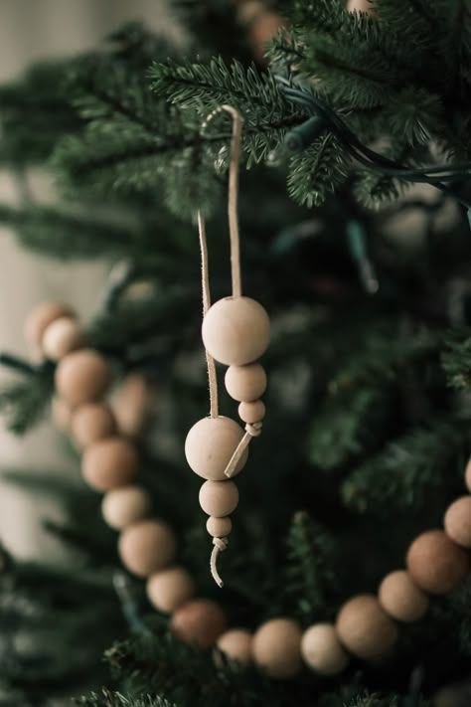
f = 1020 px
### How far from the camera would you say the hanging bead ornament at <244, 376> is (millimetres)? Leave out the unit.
355

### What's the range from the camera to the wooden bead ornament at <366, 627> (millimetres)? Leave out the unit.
419

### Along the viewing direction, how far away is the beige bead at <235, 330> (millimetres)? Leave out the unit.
348

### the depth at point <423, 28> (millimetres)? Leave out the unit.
353

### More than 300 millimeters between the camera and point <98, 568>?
Yep.

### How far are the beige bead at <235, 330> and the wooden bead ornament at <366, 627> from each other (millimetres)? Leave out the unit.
150

